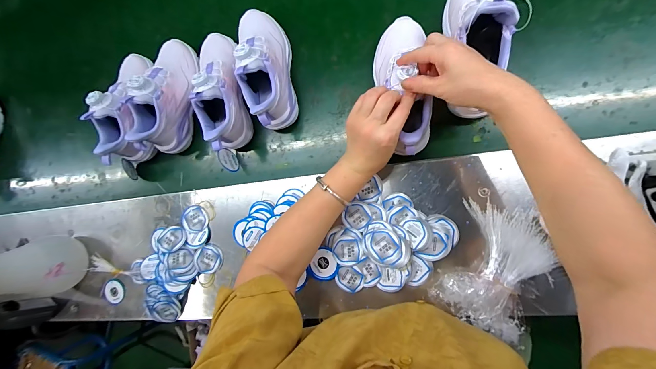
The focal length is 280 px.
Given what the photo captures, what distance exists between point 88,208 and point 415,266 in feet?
1.988

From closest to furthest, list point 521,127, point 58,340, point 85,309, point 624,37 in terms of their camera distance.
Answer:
point 521,127 → point 624,37 → point 85,309 → point 58,340

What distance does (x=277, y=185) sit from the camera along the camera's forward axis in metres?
0.487

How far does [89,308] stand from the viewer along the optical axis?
1.787 feet

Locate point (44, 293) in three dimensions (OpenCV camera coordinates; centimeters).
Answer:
(-51.3, 19.7, 50.8)

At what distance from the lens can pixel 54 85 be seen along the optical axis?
0.591m

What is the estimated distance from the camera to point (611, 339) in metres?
0.228

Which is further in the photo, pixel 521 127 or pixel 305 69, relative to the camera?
pixel 305 69

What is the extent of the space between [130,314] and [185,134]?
1.157 ft

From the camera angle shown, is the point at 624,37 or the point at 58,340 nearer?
the point at 624,37

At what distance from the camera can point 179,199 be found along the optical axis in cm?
51.8

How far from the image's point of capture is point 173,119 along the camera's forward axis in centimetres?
49.7

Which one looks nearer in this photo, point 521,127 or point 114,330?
point 521,127

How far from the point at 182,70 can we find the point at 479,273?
594 mm

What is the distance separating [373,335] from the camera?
0.319 metres

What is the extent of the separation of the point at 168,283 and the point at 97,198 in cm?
25.9

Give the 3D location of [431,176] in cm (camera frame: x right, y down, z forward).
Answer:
(15.9, -1.3, 43.0)

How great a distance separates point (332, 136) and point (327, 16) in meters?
0.216

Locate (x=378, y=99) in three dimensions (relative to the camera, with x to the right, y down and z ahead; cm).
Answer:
(6.2, -10.5, 34.6)

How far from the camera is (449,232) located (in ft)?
1.332

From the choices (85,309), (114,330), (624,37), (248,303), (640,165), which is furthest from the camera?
(114,330)

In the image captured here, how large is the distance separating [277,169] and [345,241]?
0.593ft

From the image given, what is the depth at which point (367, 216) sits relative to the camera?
0.441m
